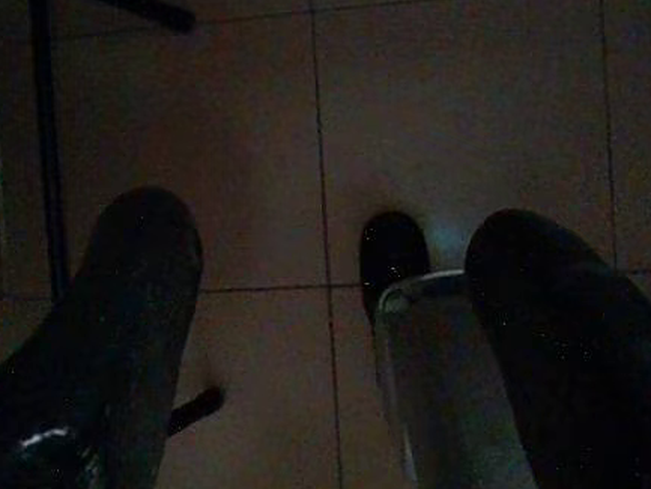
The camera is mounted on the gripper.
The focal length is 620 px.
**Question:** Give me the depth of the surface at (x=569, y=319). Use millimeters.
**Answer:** 73 mm

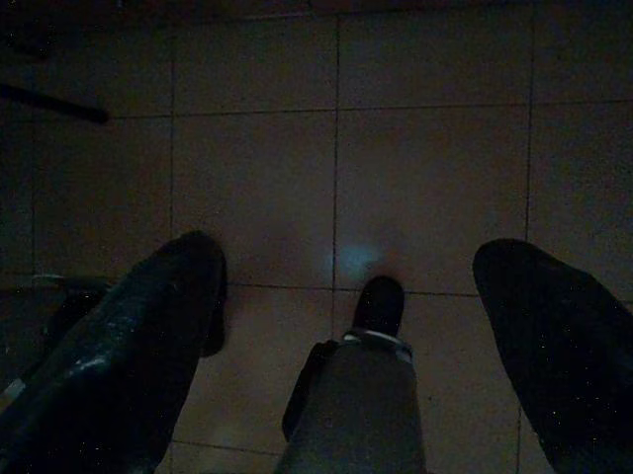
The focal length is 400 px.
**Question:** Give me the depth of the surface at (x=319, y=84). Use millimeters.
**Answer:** 679 mm

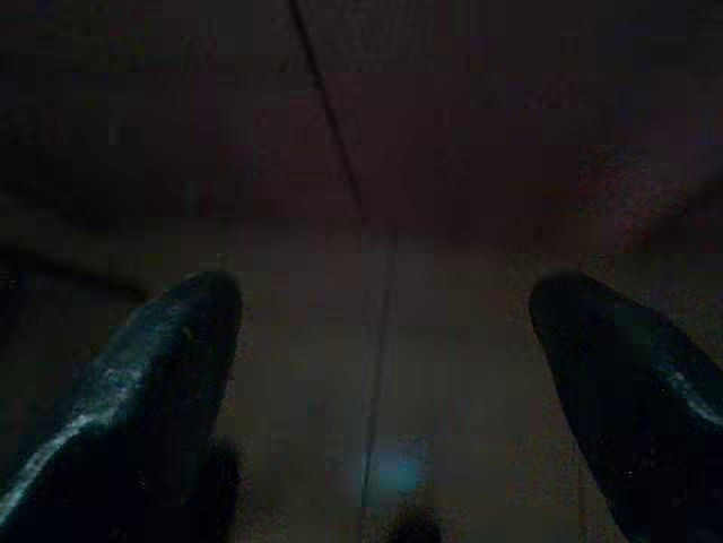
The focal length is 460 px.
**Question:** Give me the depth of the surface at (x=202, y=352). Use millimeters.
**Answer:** 76 mm

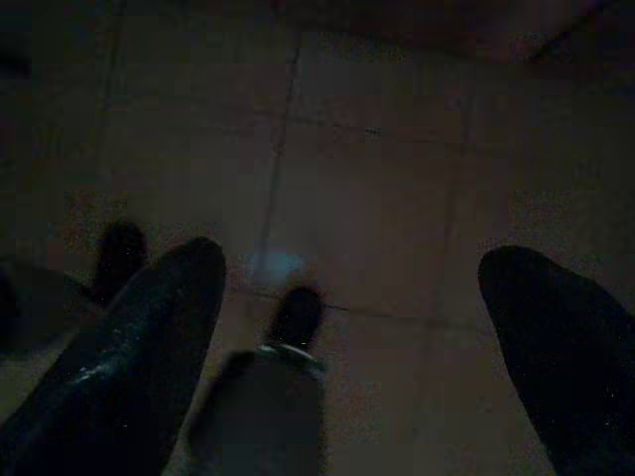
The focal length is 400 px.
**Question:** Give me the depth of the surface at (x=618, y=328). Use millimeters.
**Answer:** 64 mm

